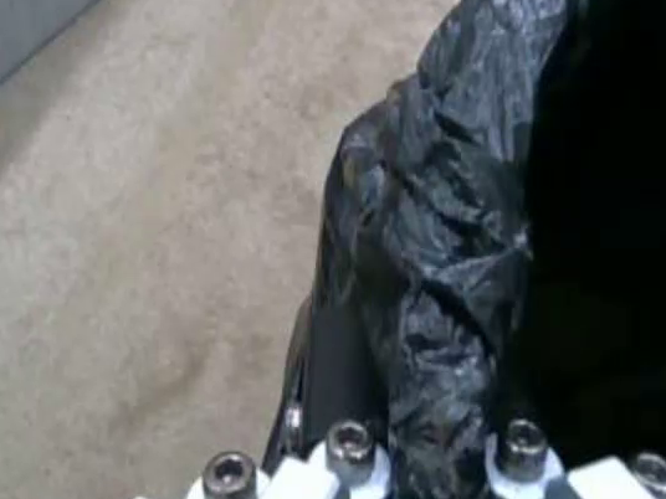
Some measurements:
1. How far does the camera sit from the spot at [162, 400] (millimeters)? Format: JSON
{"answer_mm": 455}
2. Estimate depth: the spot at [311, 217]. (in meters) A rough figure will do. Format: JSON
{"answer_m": 0.54}
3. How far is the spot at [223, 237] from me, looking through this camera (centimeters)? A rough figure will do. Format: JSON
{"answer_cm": 53}
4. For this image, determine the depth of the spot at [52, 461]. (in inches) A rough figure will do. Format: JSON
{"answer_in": 17}
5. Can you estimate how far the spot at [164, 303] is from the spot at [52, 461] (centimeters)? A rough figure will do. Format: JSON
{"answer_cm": 12}
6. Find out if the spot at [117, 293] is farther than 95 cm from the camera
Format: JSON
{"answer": false}
